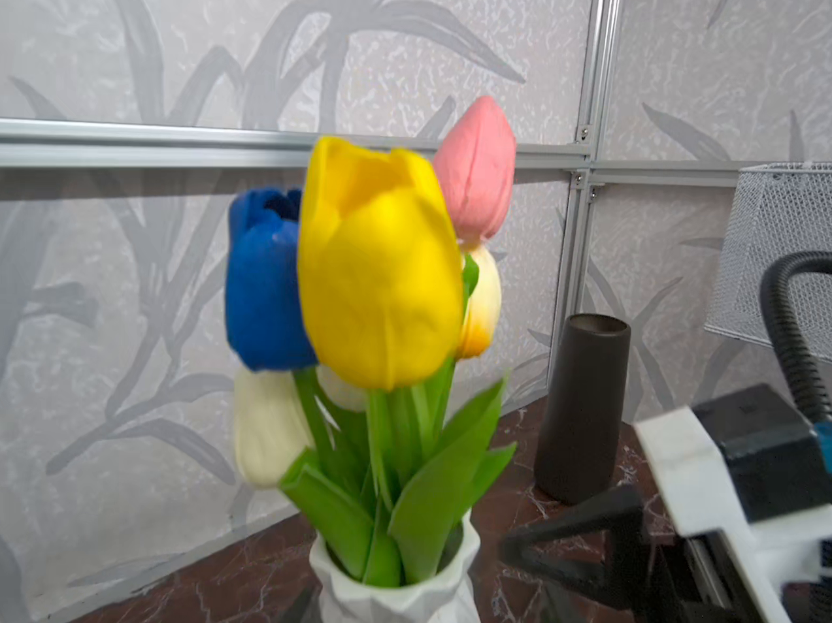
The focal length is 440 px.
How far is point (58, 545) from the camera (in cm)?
42.7
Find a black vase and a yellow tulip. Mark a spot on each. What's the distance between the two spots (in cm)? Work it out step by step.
Black vase: at (578, 436), depth ≈ 52.1 cm
Yellow tulip: at (378, 245), depth ≈ 6.8 cm
Offset across the image ≈ 21.0 cm
Depth offset = 52.1 − 6.8 = 45.3 cm
Distance = √(offset across the image² + depth offset²) = √(21.0² + 45.3²) = 49.9 cm
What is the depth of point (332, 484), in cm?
14.3
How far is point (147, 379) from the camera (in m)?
0.437
